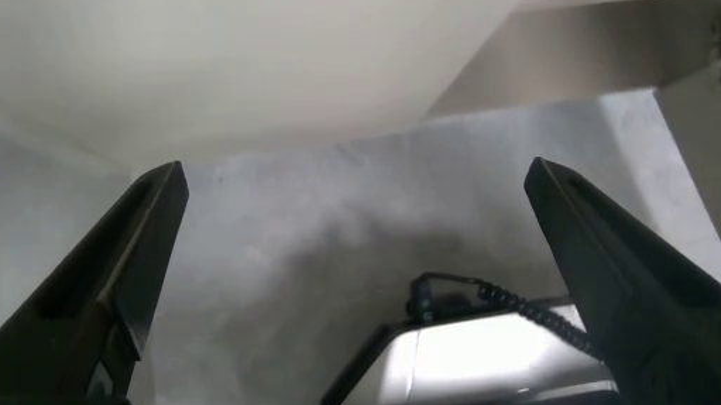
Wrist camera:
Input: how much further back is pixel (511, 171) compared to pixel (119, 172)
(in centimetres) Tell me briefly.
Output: How much farther pixel (511, 171) is than pixel (119, 172) from the camera: 19.3 cm.
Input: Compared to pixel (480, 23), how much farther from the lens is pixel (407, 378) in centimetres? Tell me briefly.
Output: From the camera, pixel (407, 378) is more distant than pixel (480, 23) by 13.1 cm.
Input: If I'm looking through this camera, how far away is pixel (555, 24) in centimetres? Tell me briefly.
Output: From the lens, pixel (555, 24) is about 60.1 cm away.
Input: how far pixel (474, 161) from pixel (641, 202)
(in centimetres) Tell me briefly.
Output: The straight-line distance between pixel (474, 161) and pixel (641, 202) is 29.9 cm.
